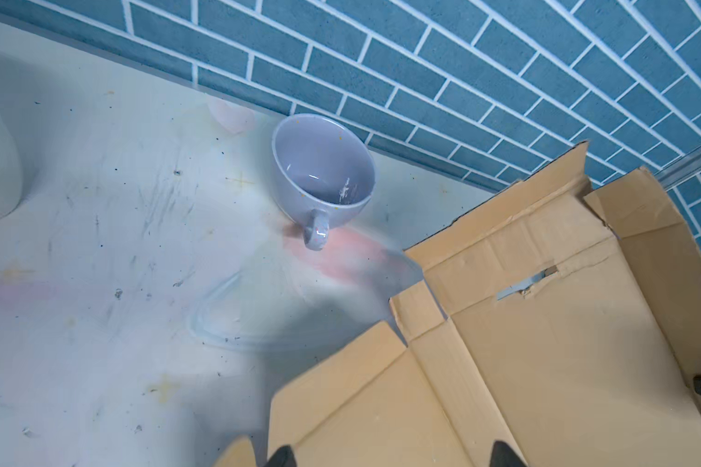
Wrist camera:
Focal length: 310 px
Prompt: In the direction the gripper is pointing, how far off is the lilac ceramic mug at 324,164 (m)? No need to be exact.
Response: 0.35 m

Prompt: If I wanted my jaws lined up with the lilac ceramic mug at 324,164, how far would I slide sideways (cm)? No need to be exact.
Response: 8 cm left

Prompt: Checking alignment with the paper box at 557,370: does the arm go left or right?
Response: Right

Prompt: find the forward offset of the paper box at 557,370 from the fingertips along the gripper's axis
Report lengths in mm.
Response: 160 mm

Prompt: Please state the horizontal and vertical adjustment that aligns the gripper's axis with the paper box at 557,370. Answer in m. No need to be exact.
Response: 0.16 m right, then 0.11 m down

